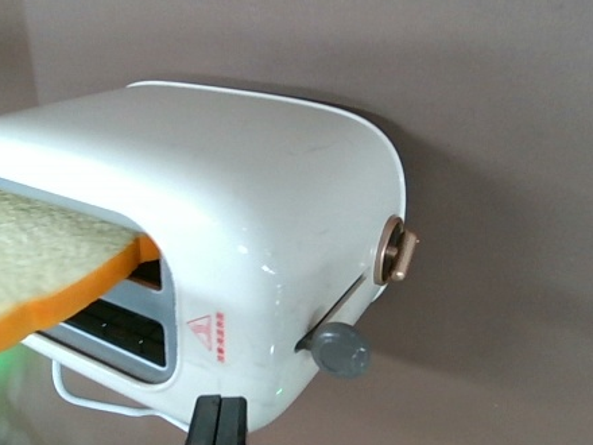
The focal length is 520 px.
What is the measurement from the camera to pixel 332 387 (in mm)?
400

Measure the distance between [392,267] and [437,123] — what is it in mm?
86

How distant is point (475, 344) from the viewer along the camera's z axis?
0.34 metres

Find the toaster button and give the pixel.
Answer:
(338, 349)

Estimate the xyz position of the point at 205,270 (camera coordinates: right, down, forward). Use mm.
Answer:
(-35, 18, 197)

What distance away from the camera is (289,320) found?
0.20 meters

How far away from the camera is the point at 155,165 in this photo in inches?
8.24

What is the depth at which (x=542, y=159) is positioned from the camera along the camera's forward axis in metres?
0.28

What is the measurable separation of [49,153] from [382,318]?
0.24m

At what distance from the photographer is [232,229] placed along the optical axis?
0.19m

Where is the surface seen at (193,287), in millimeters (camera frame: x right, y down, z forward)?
(-41, 26, 203)

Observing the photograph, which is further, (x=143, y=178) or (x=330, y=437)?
(x=330, y=437)

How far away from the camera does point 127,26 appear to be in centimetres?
37.4

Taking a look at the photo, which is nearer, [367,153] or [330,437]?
[367,153]

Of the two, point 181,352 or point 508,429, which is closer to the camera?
point 181,352

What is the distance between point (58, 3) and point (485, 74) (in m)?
0.32

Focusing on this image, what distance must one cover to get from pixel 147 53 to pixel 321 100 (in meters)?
0.14

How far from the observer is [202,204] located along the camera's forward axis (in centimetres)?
19.4
